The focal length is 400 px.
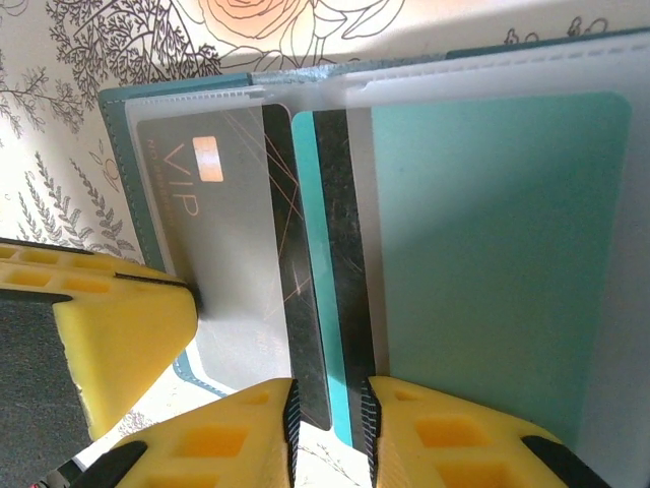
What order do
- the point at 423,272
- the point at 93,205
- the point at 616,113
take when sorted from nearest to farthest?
1. the point at 616,113
2. the point at 423,272
3. the point at 93,205

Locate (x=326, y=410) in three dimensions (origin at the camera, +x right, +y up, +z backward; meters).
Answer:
(0.000, -0.044, -0.105)

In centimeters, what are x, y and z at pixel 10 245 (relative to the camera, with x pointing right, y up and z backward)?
(-9.1, -0.1, -11.3)

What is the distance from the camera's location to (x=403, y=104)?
0.218 feet

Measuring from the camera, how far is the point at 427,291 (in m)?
0.076

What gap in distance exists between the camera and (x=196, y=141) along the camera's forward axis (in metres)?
0.097

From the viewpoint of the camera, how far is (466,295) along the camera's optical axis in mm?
71

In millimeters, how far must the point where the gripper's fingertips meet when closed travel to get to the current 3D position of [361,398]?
8

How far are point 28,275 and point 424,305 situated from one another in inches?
3.70

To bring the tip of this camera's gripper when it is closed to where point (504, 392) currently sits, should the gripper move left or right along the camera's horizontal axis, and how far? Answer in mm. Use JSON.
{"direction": "right", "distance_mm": 32}

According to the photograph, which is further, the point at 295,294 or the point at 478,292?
the point at 295,294

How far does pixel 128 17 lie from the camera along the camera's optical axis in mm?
110

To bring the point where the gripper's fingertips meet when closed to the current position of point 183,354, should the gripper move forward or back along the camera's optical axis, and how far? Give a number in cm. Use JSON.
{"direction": "forward", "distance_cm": 5.2}

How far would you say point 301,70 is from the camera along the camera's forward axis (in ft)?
0.261

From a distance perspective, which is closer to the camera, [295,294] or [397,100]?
[397,100]

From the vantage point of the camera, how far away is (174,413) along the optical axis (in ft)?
0.568

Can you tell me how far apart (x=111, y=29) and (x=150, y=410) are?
6.27 inches

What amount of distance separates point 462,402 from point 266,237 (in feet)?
0.179

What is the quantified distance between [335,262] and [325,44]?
0.045 metres

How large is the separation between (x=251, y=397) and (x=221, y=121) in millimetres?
60

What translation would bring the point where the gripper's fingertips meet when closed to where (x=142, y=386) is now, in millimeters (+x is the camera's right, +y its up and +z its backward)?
(-49, -1, -9)

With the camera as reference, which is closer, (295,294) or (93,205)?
(295,294)

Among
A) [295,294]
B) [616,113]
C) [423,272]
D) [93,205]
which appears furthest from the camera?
[93,205]

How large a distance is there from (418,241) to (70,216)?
0.522 feet

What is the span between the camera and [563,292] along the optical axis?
0.205 feet

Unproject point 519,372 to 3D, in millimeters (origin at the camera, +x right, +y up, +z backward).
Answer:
(34, -23, -71)

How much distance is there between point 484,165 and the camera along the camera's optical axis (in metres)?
0.062
